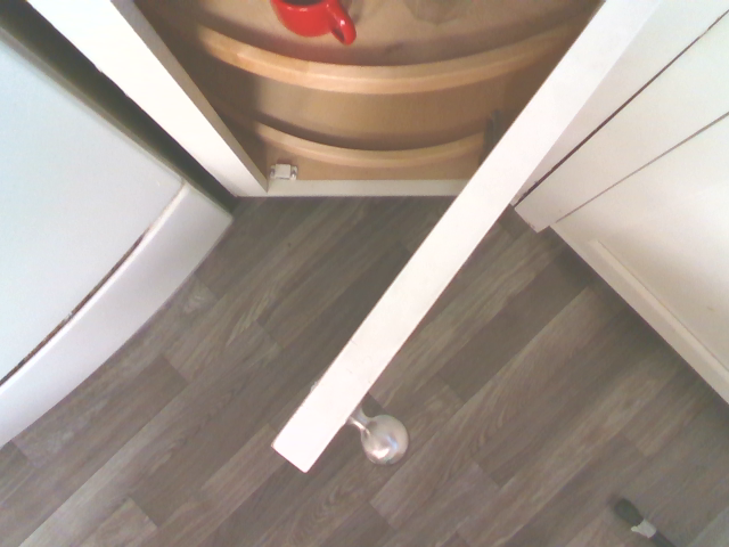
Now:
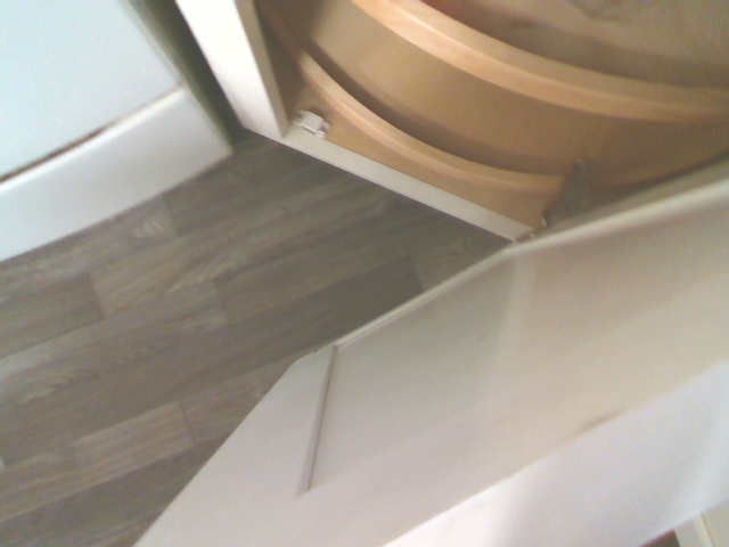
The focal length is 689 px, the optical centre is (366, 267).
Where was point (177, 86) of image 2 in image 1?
[181, 185]
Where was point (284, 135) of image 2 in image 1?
[266, 189]
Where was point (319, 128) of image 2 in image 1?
[290, 173]
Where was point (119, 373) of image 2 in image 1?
[215, 421]
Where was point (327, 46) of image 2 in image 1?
[272, 111]
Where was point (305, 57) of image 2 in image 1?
[260, 126]
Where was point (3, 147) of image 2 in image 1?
[84, 273]
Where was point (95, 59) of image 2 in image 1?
[126, 187]
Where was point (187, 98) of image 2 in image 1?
[190, 191]
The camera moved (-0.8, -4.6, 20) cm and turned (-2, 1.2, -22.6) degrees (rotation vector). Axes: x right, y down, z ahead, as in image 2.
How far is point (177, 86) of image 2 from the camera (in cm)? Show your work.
Same point in image 1: (181, 185)
Lens distortion: small
Corrected for the turn = (181, 185) rotated by (2, -1.2, 22.6) degrees = (216, 92)
Parallax in x = 216 − 177 = 39 px
Pixels from centre = 216 − 366 = -150 px
Depth = (focal length × move right − pixels from centre × move ahead) ÷ parallax = (689 × (-0.8) − (-150) × 20) ÷ 39 = (-551.2 − (-3000)) ÷ 39 = 2448.8 ÷ 39 = 62.8 cm
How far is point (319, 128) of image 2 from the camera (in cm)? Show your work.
Same point in image 1: (290, 173)
Lens distortion: small
Corrected for the turn = (290, 173) rotated by (2, -1.2, 22.6) degrees = (322, 124)
Parallax in y = 124 − 128 = -4 px, too small to triangulate
Depth by eye ≈ 83.5 cm
